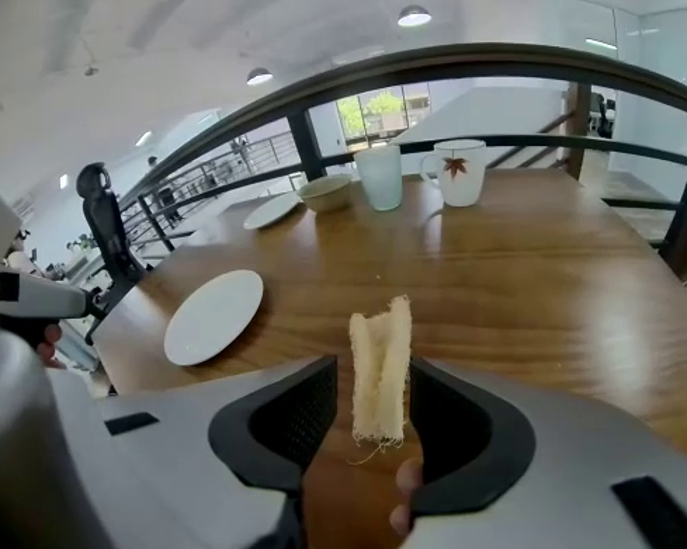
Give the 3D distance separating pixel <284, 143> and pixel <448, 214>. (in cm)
approx 444.9 cm
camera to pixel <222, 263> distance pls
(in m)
Roughly 0.379 m from the viewpoint.
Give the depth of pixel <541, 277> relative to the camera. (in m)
I'd estimate 0.155 m.
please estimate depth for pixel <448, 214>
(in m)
Approximately 0.281 m.
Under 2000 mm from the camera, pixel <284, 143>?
No
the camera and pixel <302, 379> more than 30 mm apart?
Yes
